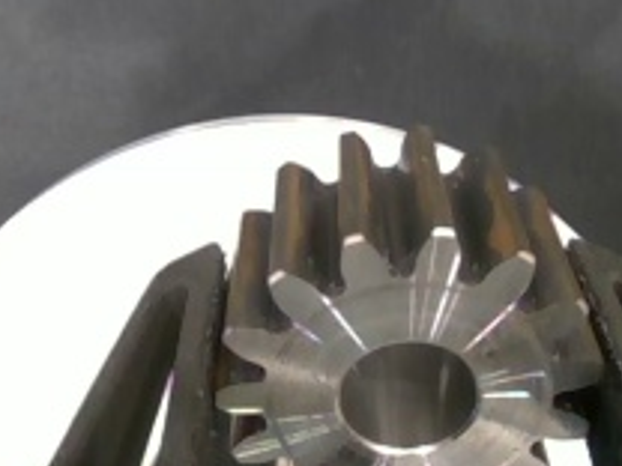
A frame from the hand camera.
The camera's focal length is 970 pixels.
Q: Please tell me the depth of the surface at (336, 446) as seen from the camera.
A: 10.6 cm
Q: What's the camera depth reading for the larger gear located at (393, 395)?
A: 10.5 cm
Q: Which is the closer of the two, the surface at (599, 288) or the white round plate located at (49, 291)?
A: the surface at (599, 288)
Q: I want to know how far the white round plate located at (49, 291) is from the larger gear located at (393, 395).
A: 7.4 cm
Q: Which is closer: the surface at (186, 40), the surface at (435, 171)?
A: the surface at (435, 171)
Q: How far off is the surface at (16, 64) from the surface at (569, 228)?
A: 9.0 cm
